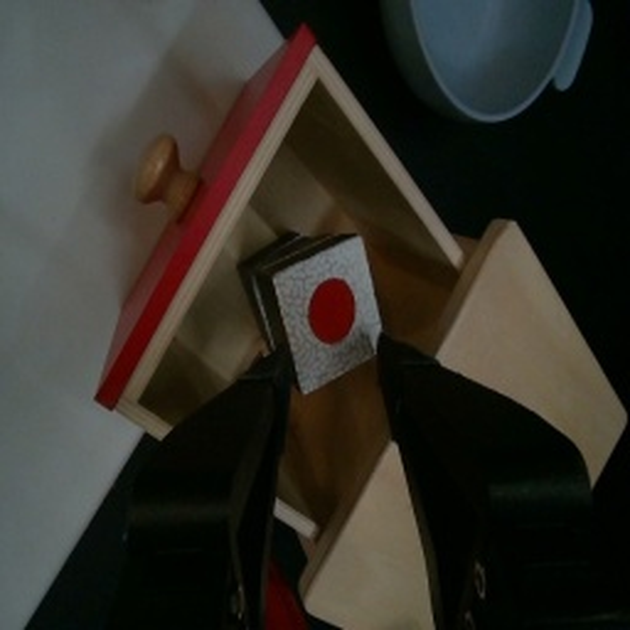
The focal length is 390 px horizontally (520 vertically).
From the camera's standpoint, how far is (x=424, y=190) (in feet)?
0.859

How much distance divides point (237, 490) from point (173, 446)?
0.016 metres

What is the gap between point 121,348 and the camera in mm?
120

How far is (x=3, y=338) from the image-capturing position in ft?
0.598

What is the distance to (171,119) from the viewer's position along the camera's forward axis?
19.2cm

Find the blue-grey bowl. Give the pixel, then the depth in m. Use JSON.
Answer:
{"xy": [505, 50], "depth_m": 0.239}

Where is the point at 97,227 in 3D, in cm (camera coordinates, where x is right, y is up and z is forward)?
(-10.9, 3.3, 18.9)

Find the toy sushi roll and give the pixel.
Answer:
(321, 308)

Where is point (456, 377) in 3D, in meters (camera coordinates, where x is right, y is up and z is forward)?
(0.038, -0.013, 0.105)

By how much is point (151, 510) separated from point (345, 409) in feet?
0.424

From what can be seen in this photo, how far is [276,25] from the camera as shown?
8.05 inches

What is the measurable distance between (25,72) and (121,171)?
46 millimetres

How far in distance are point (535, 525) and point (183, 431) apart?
0.073m

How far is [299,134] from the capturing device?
0.187m

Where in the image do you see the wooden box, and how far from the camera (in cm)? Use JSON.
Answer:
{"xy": [530, 321], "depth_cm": 17.2}

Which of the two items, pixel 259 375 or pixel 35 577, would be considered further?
pixel 35 577

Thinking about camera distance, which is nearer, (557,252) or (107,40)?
(107,40)

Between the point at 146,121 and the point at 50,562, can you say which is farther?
the point at 50,562

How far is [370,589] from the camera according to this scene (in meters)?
0.163

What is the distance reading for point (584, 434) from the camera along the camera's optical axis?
20.4cm
